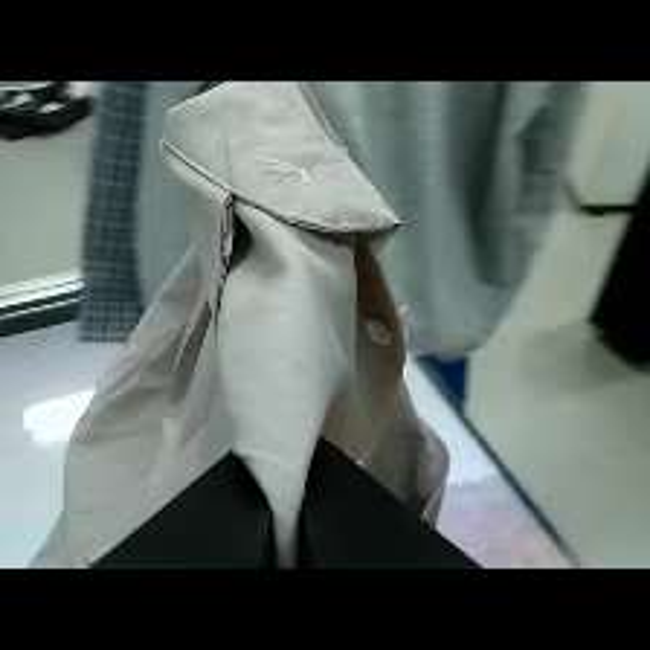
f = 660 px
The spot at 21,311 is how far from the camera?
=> 977 millimetres
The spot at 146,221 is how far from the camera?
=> 709 millimetres
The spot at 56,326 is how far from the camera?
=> 999 millimetres
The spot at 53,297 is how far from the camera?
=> 979 millimetres
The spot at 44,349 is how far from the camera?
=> 950 millimetres
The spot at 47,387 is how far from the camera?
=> 879 millimetres
